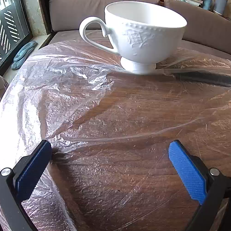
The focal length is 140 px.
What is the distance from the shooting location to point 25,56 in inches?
34.42

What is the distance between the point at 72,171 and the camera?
0.101 m

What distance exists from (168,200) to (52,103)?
0.454 ft

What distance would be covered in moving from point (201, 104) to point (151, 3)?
111.8cm

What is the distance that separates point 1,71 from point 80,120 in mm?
1131

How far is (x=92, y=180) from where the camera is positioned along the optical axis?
3.87 inches

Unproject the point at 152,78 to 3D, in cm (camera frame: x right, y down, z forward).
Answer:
(4.3, -4.2, 15.5)

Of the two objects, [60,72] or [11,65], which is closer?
[60,72]

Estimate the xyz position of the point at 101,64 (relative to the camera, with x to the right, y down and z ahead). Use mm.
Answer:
(-17, -61, 163)

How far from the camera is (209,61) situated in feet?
0.599

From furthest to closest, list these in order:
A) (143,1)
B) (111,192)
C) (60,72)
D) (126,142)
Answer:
(143,1) > (60,72) > (126,142) > (111,192)

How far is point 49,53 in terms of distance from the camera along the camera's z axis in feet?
0.578

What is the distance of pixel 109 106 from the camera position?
13.3 centimetres

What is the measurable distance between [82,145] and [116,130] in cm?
3.1

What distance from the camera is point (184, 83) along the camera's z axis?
0.153m

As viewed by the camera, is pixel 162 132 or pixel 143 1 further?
pixel 143 1

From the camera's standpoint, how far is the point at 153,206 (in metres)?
0.089
